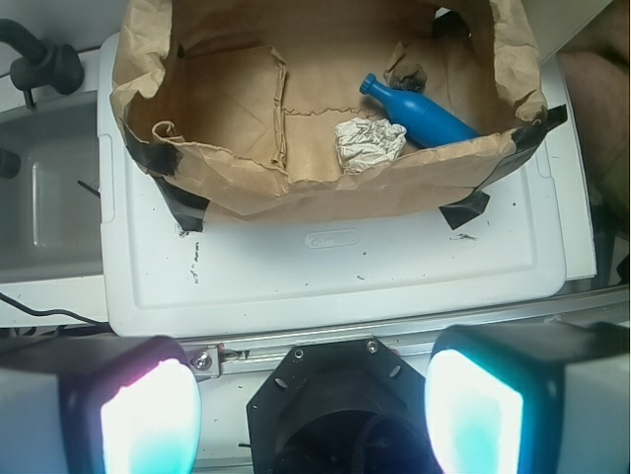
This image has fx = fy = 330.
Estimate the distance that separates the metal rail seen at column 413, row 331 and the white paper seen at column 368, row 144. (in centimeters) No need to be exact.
The distance is about 16cm.
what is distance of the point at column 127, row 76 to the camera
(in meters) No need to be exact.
0.18m, roughly.
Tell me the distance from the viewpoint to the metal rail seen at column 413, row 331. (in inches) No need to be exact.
Estimated at 11in.
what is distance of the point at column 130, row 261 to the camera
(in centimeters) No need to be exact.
It's about 28cm away.
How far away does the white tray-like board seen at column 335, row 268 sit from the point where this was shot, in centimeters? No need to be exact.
I'd estimate 28cm.
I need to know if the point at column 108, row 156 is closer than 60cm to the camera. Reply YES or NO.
YES.
